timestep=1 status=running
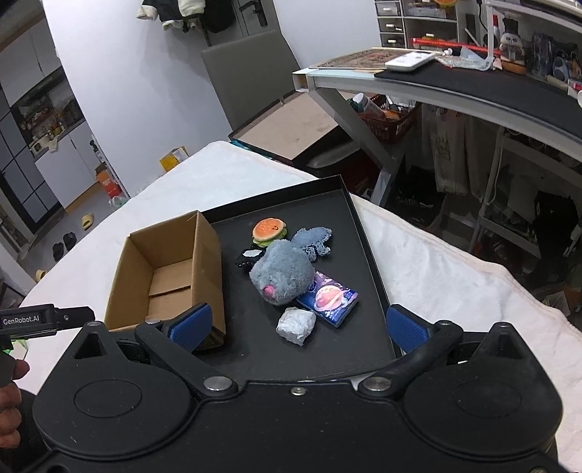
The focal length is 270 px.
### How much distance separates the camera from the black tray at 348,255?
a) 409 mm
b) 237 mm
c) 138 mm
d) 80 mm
a

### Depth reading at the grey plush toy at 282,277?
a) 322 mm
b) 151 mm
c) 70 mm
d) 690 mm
a

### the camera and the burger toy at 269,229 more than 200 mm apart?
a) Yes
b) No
a

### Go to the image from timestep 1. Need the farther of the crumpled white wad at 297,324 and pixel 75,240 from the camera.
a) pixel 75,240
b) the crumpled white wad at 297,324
a

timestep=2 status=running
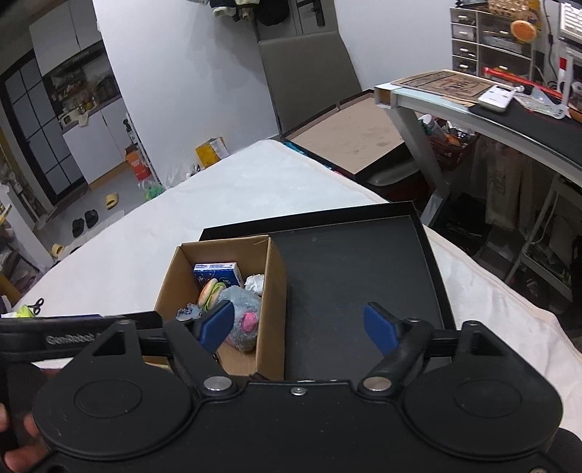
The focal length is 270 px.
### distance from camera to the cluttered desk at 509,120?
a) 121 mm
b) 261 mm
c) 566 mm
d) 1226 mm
b

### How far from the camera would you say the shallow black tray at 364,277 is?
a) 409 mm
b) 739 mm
a

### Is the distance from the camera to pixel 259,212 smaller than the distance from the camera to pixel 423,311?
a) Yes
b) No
b

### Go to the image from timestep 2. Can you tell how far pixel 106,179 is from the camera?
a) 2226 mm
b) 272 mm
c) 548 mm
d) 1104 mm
a

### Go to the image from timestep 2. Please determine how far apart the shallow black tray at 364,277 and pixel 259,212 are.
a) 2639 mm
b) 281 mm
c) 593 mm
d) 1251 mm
b

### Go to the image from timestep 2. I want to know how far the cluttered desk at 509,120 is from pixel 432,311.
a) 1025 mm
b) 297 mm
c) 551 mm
b

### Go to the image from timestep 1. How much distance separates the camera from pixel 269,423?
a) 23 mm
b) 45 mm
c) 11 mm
b

